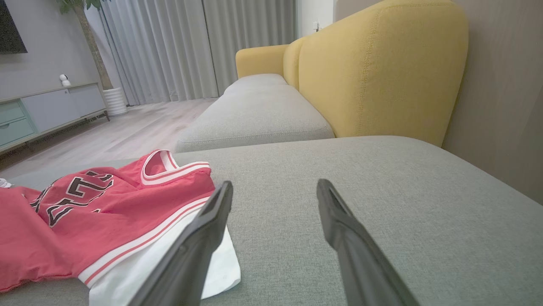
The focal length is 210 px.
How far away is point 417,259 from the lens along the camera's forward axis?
20.4 centimetres

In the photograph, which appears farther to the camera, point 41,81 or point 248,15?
point 248,15

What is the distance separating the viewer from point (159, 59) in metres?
3.489

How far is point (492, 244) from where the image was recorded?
210mm

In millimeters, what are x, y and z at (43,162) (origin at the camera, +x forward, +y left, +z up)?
(1621, 1860, 64)

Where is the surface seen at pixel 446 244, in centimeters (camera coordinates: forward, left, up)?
(21.5, -18.4, -7.9)

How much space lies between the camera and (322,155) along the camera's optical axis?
0.404 meters

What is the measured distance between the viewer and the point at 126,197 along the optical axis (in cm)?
26.0

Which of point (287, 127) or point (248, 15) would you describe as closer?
point (287, 127)

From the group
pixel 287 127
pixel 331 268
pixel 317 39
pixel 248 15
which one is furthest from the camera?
pixel 248 15

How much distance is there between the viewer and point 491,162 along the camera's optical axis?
53.0 centimetres

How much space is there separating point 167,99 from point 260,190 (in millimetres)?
4183

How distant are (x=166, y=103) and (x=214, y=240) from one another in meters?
4.202

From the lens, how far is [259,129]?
27.68 inches

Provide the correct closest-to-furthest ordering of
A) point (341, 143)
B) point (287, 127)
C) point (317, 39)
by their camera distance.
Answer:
point (341, 143)
point (287, 127)
point (317, 39)

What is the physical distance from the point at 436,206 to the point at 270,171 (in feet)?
0.776

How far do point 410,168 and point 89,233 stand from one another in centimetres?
45.5

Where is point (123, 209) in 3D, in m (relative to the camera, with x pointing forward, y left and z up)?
(0.256, 0.184, -0.049)

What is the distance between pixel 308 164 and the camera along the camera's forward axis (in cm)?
36.9

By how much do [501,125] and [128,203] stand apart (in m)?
0.804

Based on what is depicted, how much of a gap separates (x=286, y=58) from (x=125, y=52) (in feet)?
9.793

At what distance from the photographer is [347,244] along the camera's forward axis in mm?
77

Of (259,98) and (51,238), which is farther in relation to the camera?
(259,98)
